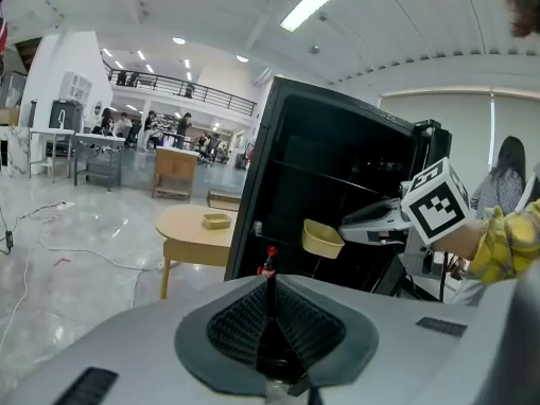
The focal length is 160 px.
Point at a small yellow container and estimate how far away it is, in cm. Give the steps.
Position in the image: (318, 245)
Edge pixels: (302, 233), (341, 247)
Apparent size = sqrt((341 - 302)^2 + (247 - 233)^2) = 41 px
Actual size ≈ 10.5 cm
Depth = focal length * actual size / apparent size = 160 * 10.5 / 41 = 41.0 cm
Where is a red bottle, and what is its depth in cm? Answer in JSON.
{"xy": [268, 267], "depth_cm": 46.5}
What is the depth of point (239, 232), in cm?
34.6
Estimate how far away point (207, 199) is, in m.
2.51
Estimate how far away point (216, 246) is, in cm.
69.4
